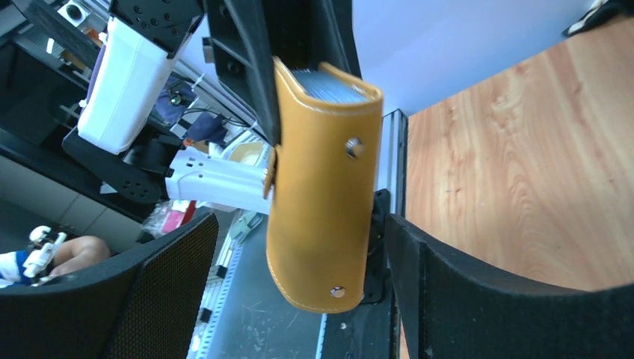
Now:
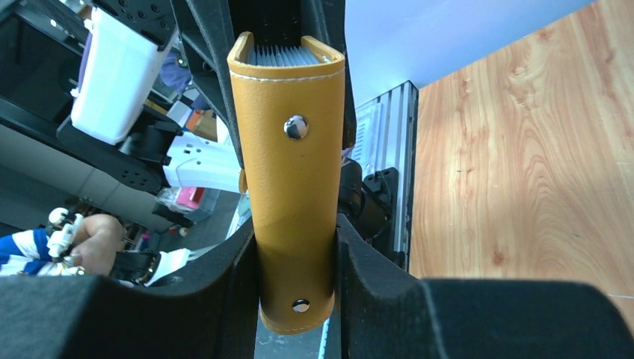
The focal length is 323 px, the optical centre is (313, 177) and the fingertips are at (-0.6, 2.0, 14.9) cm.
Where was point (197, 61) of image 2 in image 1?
[225, 62]
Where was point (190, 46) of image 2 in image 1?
[221, 49]
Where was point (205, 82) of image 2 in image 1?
[230, 82]
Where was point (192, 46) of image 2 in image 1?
[224, 48]
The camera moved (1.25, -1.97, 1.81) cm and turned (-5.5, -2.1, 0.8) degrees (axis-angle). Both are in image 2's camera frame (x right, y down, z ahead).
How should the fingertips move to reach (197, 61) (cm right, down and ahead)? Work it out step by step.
Match in image 1: (225, 62)
Lens distortion: small
With the camera's turn undone = (225, 62) rotated by (5.5, 2.1, -0.8) degrees = (233, 28)
Shift in x = 233 − 197 = 36 px
Pixels from centre = 233 − 313 = -80 px
Depth = (focal length × move right − pixels from centre × move ahead) / shift = (323 × 1.25 − (-80) × 1.81) / 36 = (403.75 − (-144.8)) / 36 = 548.55 / 36 = 15.2 cm
Right of the camera = (x − centre x) × depth / focal length = (197 − 313) × 15.2 / 323 = -5.5 cm
Down from the camera = (y − centre y) × depth / focal length = (61 − 177) × 15.2 / 323 = -5.5 cm
Offset = (right, down, depth) − fingertips = (-5.5, -5.5, 15.2) − (-0.6, 2.0, 14.9) = (-4.9, -7.5, 0.3) cm
Is that point where the fingertips would close? no
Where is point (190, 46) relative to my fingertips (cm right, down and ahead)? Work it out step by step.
Match in image 1: (221, 49)
Lens distortion: small
With the camera's turn undone = (221, 49) rotated by (5.5, 2.1, -0.8) degrees = (228, 14)
Shift in x = 228 − 190 = 38 px
Pixels from centre = 228 − 313 = -85 px
Depth = (focal length × move right − pixels from centre × move ahead) / shift = (323 × 1.25 − (-85) × 1.81) / 38 = (403.75 − (-153.85)) / 38 = 557.6 / 38 = 14.7 cm
Right of the camera = (x − centre x) × depth / focal length = (190 − 313) × 14.7 / 323 = -5.6 cm
Down from the camera = (y − centre y) × depth / focal length = (46 − 177) × 14.7 / 323 = -6.0 cm
Offset = (right, down, depth) − fingertips = (-5.6, -6.0, 14.7) − (-0.6, 2.0, 14.9) = (-5.0, -8.0, -0.2) cm
Is that point where the fingertips would close? no
